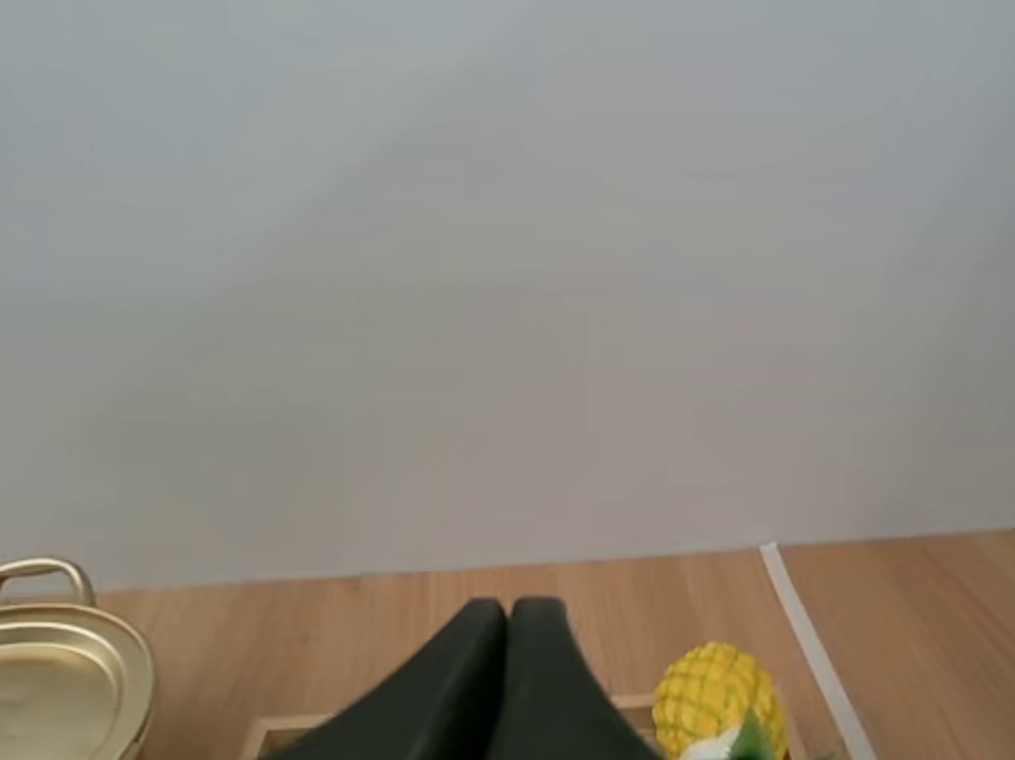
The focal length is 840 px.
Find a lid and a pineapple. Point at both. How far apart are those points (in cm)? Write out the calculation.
Lid: at (35, 700), depth ≈ 34.8 cm
Pineapple: at (717, 683), depth ≈ 35.5 cm
Difference across the image ≈ 28.9 cm
Depth difference = 35.5 - 34.8 = 0.7 cm
Straight-line distance = √(difference across the image² + depth difference²) = √(28.9² + 0.7²) = 28.9 cm
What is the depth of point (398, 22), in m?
0.410
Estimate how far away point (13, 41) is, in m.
0.399
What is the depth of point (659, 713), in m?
0.367
